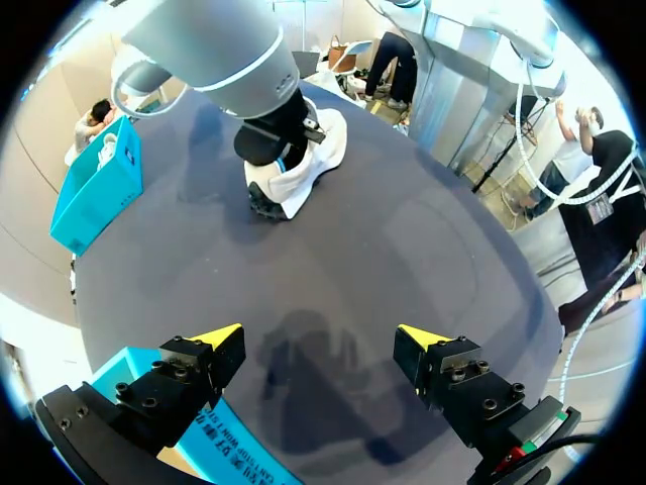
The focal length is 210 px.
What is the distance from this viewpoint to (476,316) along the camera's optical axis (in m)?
0.287

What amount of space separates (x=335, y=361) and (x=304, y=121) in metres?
0.339

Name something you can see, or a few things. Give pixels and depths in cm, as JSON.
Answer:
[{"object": "sneaker", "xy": [304, 172], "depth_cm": 31.3}]

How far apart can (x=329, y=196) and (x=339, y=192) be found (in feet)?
0.069

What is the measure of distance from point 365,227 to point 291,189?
0.451 feet

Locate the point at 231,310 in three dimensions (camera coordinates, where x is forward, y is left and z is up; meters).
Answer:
(0.285, 0.131, -0.093)

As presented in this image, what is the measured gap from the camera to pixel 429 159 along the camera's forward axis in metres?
0.443

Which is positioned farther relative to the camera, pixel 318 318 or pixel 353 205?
pixel 353 205

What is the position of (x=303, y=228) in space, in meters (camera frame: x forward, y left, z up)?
(0.347, 0.029, 0.030)

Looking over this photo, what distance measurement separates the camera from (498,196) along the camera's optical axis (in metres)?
1.476

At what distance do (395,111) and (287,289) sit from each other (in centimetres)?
243.7

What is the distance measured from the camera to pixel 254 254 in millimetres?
325

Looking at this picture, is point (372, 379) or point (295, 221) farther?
point (295, 221)

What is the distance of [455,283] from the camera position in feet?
1.027

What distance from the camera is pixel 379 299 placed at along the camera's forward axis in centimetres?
30.1

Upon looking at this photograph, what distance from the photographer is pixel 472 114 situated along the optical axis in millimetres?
495

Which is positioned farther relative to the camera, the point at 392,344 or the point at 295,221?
the point at 295,221

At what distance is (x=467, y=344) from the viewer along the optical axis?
0.068m
